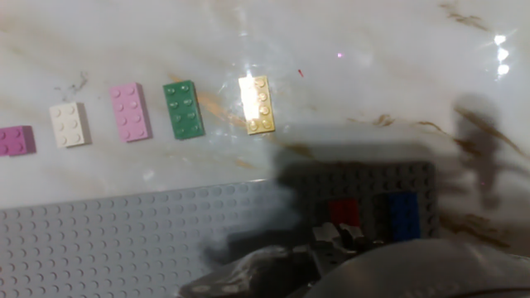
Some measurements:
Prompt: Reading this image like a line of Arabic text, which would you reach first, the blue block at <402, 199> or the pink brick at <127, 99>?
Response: the blue block

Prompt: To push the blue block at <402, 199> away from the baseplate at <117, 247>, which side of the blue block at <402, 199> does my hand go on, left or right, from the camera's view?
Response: left

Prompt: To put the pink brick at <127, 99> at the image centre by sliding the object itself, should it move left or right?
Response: right

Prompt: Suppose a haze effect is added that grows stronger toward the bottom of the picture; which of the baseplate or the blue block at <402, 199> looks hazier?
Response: the baseplate

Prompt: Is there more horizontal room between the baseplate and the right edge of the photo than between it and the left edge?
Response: yes

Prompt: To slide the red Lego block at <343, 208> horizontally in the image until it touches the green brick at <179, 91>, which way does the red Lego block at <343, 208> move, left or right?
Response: left

